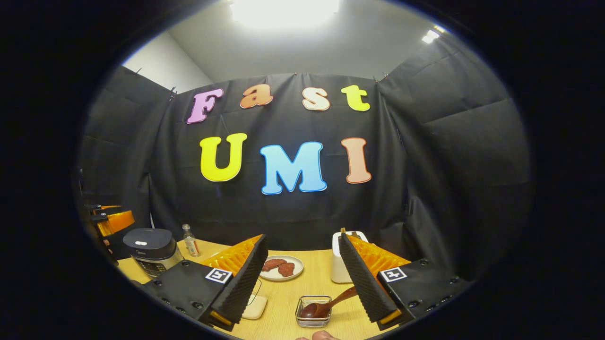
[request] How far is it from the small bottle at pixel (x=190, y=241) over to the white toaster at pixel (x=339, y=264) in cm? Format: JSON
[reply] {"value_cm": 65.3}
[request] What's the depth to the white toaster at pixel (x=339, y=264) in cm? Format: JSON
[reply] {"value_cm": 37.0}
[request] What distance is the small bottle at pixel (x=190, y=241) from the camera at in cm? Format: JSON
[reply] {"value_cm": 49.1}
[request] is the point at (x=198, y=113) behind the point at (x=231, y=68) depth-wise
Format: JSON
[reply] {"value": false}
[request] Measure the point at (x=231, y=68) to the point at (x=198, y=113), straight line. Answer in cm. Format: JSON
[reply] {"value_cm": 170.4}
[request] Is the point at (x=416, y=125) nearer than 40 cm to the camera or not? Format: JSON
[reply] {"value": false}
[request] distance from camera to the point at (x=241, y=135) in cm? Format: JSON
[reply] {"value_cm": 78.5}
